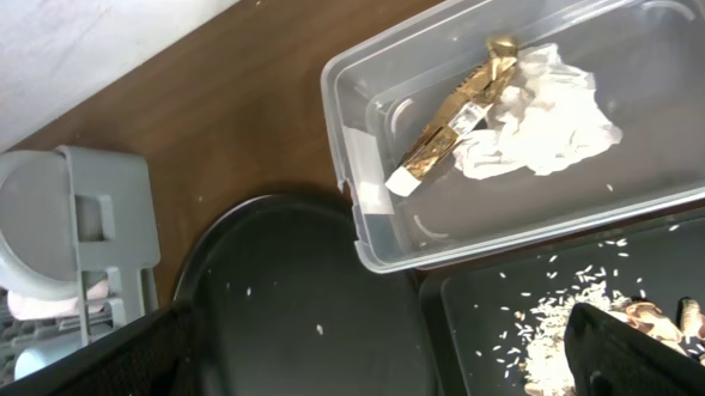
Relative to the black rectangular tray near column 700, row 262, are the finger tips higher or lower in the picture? lower
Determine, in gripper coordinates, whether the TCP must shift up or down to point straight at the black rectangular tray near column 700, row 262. down
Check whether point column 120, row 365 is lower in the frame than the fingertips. yes
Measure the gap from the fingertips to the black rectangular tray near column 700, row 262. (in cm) 32.0 centimeters
